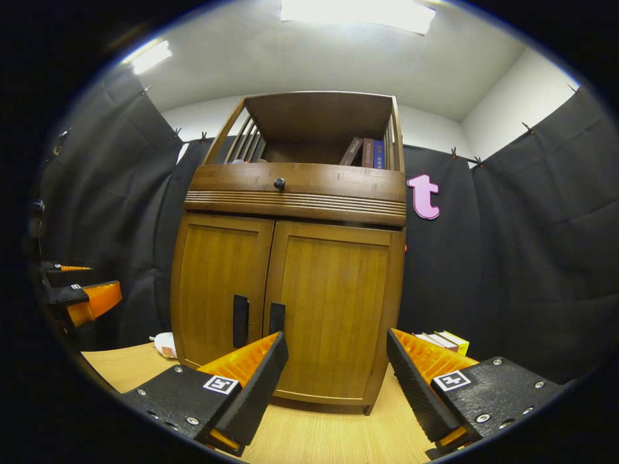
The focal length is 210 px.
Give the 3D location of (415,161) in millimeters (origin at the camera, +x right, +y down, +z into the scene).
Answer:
(630, -496, 1068)

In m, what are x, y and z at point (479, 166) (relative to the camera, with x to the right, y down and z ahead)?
(1.101, -0.511, 0.957)

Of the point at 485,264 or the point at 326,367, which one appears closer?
the point at 326,367

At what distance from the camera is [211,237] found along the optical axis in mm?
493

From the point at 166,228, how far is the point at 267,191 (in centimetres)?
98.9

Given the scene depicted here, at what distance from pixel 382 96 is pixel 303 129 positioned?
423mm

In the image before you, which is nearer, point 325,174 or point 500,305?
point 325,174

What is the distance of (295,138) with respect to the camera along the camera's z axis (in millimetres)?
969

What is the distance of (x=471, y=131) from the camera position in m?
1.466

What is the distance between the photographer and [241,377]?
8.2 cm

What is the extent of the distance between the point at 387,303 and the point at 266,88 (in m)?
2.758

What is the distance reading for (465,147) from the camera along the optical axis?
1.558 m

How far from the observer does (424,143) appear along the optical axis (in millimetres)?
1615

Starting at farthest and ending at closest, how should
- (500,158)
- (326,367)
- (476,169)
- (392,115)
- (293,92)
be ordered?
(476,169) > (500,158) > (293,92) > (392,115) > (326,367)

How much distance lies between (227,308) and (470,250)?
1.151 meters

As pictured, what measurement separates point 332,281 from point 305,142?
2.829ft

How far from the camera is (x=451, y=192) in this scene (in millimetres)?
976

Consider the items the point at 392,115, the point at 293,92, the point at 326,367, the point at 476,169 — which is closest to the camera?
the point at 326,367

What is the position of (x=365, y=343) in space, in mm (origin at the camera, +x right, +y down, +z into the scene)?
(113, 275, 374)

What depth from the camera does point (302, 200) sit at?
1.549ft

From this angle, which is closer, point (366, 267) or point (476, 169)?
point (366, 267)

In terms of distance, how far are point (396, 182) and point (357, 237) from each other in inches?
7.23

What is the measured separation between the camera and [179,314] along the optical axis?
45.1 centimetres
